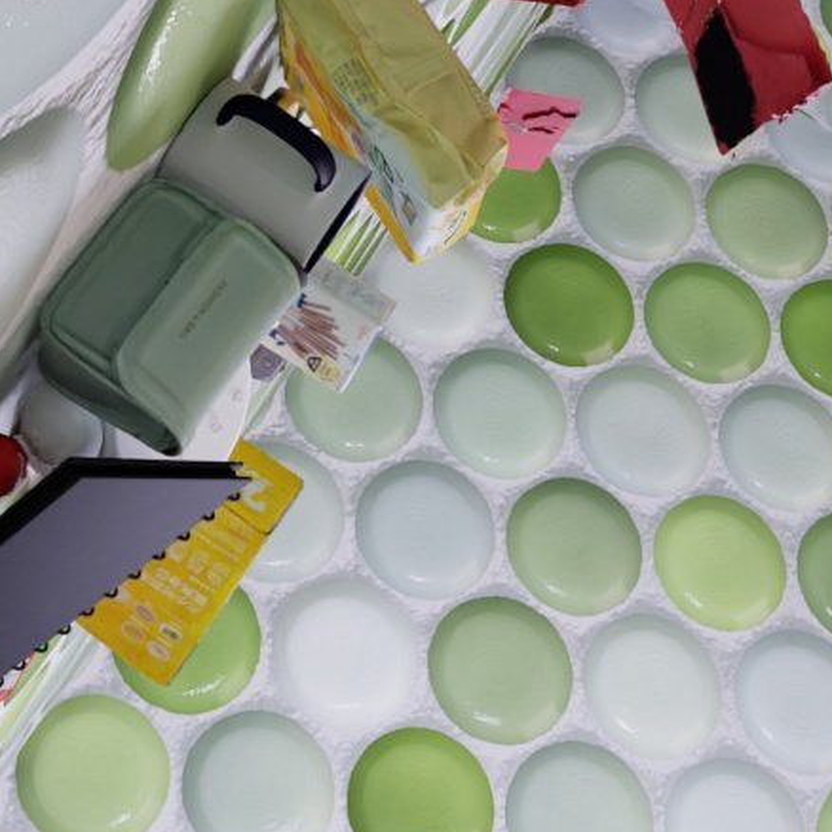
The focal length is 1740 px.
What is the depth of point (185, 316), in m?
0.90
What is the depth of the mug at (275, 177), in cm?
96.4
